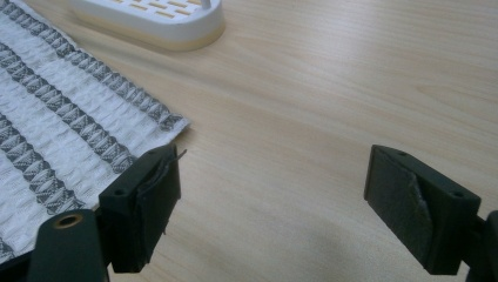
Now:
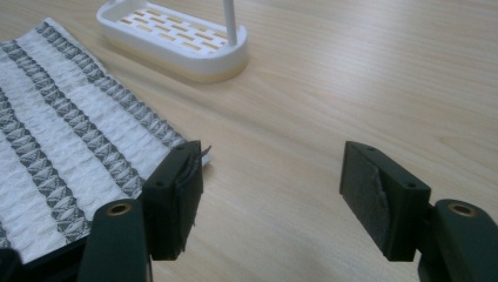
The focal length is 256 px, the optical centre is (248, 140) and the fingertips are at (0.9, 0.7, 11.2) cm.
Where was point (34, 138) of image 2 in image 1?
[5, 115]
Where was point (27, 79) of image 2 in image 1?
out of view
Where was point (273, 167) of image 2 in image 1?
[254, 126]
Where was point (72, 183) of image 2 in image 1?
[49, 157]
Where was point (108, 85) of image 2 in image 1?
[80, 58]
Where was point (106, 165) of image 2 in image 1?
[83, 136]
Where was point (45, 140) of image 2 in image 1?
[16, 117]
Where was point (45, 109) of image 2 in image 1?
[13, 87]
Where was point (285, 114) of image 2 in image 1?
[265, 75]
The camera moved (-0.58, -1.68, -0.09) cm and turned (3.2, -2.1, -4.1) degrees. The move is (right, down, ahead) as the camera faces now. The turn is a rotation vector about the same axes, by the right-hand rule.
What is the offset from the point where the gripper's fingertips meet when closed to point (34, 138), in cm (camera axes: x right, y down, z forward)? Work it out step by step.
Same point in image 1: (5, 115)
Lens distortion: small
Corrected for the turn = (5, 115) rotated by (-3.2, 2.1, 4.1) degrees = (25, 114)
Disparity in y = 114 - 138 = -24 px
Pixels from centre = 114 - 140 = -26 px
Depth = (focal length * move down - pixels from centre * move ahead) / disparity = (256 * (-1.68) - (-26) * (-0.09)) / (-24) = (-430.08 - 2.34) / (-24) = -432.42 / (-24) = 18.0 cm
Right of the camera ≈ -15.2 cm
Down from the camera ≈ -0.2 cm
From the fingertips = (right, down, depth) - fingertips = (-15.2, -0.2, 18.0) - (0.9, 0.7, 11.2) = (-16.1, -0.9, 6.8) cm
Would the fingertips close on that exact spot? no
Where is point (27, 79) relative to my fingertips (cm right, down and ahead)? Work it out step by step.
Same point in image 1: out of view, so can't triangulate
Estimated depth ≈ 21.9 cm
Right of the camera ≈ -19.1 cm
Down from the camera ≈ -5.3 cm
From the fingertips = (right, down, depth) - fingertips = (-19.1, -5.3, 21.9) - (0.9, 0.7, 11.2) = (-20.0, -6.0, 10.7) cm
Would the fingertips close on that exact spot? no
